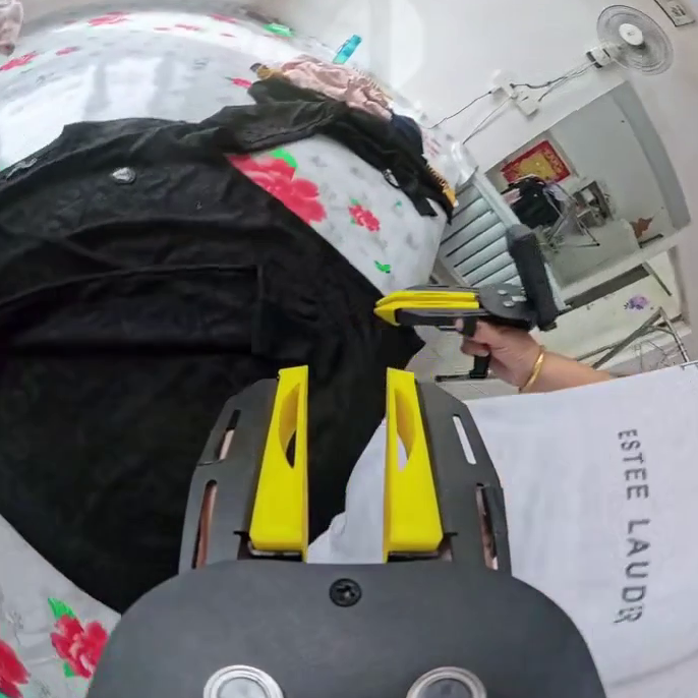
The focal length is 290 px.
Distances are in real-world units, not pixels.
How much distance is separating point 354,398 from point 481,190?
1705 millimetres

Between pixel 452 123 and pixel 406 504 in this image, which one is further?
pixel 452 123

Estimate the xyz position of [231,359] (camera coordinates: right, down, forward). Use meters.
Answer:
(-0.117, 0.009, 0.271)

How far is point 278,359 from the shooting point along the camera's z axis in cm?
30.0

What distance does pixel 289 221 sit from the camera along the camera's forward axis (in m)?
0.390

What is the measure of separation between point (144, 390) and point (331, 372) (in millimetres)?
195

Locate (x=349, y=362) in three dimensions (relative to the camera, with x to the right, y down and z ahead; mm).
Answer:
(1, 16, 342)

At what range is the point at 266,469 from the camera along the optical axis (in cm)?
7.3

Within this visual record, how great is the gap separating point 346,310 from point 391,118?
2.406 ft

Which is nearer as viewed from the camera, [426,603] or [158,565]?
[426,603]

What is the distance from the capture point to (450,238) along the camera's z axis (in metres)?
1.833

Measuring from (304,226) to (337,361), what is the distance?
21.5 cm

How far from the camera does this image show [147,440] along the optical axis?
0.646 feet

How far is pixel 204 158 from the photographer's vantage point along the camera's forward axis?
1.123ft

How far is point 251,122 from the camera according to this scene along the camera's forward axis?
1.498 feet

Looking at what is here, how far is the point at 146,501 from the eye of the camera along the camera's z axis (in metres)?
0.175

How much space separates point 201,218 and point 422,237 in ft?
1.610

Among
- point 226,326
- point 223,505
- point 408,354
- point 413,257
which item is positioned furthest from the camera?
point 413,257

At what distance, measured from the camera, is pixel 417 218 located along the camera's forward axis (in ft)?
2.196

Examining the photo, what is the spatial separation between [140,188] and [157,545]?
0.393 metres

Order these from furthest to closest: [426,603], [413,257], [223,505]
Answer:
[413,257] → [223,505] → [426,603]

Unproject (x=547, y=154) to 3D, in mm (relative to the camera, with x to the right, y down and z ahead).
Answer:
(2751, -2783, 2891)

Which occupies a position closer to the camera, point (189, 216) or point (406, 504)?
point (406, 504)
